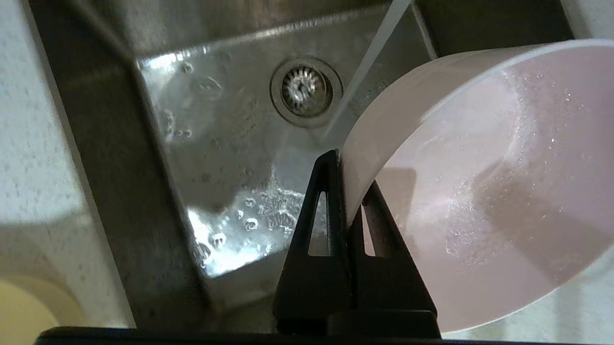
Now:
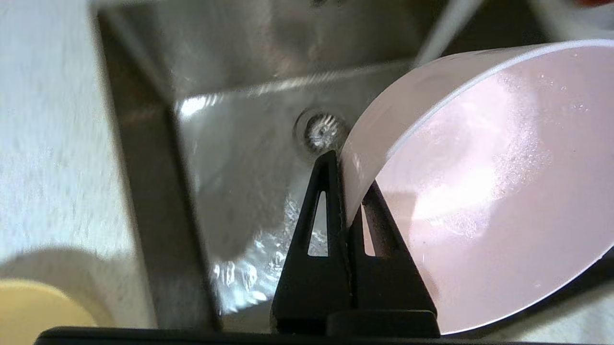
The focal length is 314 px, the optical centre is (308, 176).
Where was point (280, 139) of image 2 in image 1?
[256, 95]
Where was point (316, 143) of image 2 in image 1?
[296, 96]
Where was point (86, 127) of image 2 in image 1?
[18, 92]
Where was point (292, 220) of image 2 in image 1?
[273, 181]
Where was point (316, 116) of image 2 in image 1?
[295, 68]
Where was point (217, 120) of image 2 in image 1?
[185, 75]
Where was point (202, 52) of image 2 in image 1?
out of view
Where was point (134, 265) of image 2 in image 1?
[94, 244]
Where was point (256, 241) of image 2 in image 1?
[236, 205]
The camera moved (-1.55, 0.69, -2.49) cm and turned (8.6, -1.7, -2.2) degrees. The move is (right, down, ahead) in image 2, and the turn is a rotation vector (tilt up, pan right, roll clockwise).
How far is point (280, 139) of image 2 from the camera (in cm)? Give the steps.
In image 1: (256, 95)
Lens distortion: small
Corrected for the turn = (256, 95) rotated by (-8.6, 1.7, 2.2) degrees = (269, 142)
Disparity in x = 269 - 280 = -11 px
Pixels from centre = 269 - 308 = -39 px
Depth = (focal length × move right - pixels from centre × move ahead) / disparity = (314 × (-1.55) - (-39) × (-2.49)) / (-11) = (-486.7 - 97.11) / (-11) = -583.81 / (-11) = 53.1 cm
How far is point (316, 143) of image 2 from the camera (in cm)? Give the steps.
In image 1: (296, 96)
Lens distortion: small
Corrected for the turn = (296, 96) rotated by (-8.6, 1.7, 2.2) degrees = (308, 145)
Disparity in x = 308 - 316 = -8 px, too small to triangulate
Estimated depth ≈ 53.0 cm
